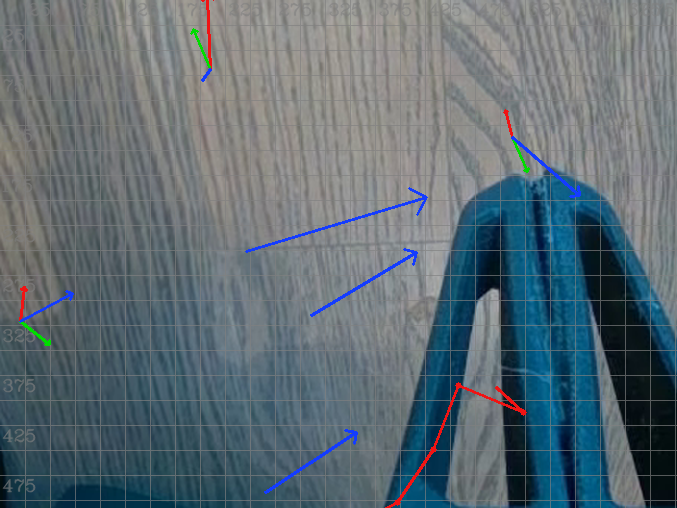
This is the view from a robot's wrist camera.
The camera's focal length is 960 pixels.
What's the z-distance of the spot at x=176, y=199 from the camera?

The depth at the spot at x=176, y=199 is 50.4 centimetres.

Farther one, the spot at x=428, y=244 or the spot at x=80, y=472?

Between the spot at x=428, y=244 and the spot at x=80, y=472, the object deeper in the scene is the spot at x=80, y=472.

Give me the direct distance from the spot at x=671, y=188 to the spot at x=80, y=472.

A string stretched from the spot at x=671, y=188 to the spot at x=80, y=472 would measure 38.4 centimetres.

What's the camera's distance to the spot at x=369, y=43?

The distance between the camera and the spot at x=369, y=43 comes out to 45.0 centimetres.

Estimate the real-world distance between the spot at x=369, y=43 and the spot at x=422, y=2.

Measured point to point, the spot at x=369, y=43 and the spot at x=422, y=2 are 3.2 centimetres apart.

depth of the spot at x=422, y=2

From the lens, the spot at x=422, y=2 is about 43.7 centimetres away.

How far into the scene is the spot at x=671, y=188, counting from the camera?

Measured from the camera, the spot at x=671, y=188 is 45.9 centimetres away.

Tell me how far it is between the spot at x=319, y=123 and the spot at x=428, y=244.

The spot at x=319, y=123 and the spot at x=428, y=244 are 8.4 centimetres apart.

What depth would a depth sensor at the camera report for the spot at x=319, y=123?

The camera is separated from the spot at x=319, y=123 by 47.3 centimetres.

